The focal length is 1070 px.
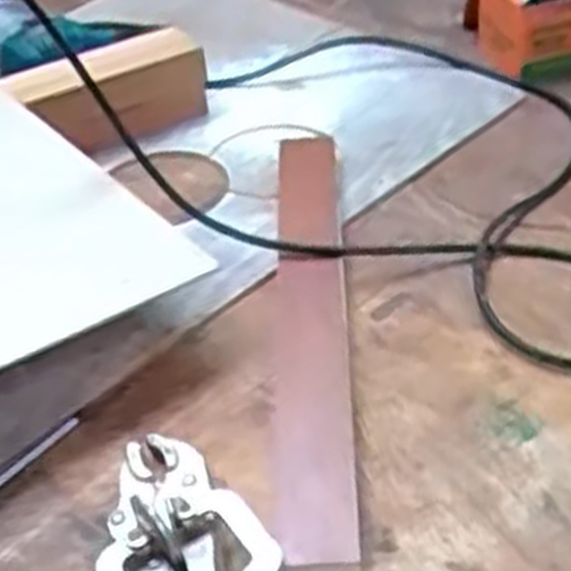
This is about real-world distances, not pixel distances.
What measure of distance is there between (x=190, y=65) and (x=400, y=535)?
49.0 cm

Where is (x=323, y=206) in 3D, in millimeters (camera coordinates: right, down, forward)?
(29, -61, 832)

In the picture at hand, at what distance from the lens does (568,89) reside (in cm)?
93.4

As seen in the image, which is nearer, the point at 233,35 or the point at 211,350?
the point at 211,350

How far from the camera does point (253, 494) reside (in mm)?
621

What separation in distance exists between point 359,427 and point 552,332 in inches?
5.90

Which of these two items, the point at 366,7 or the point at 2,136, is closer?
the point at 2,136

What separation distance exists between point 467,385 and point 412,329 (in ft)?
0.206

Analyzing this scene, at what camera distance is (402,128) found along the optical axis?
90.8cm

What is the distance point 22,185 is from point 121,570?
31.9cm

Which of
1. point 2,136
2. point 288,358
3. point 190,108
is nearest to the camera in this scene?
point 288,358

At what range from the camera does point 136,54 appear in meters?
0.898

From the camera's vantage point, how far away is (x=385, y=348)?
71.5 centimetres

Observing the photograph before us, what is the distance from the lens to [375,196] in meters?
0.848

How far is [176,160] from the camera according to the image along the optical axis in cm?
91.0

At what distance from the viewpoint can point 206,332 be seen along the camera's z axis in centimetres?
74.5

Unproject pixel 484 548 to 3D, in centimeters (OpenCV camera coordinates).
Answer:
(11.1, 14.6, 58.6)

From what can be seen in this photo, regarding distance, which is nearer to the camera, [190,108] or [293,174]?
[293,174]

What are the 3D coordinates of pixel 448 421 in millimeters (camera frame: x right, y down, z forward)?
(101, 84, 660)

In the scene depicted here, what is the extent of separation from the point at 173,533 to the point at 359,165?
15.42 inches

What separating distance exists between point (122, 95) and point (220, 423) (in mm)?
349

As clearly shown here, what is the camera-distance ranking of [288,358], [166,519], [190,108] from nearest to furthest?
[166,519] < [288,358] < [190,108]

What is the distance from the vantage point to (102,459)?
2.180 ft
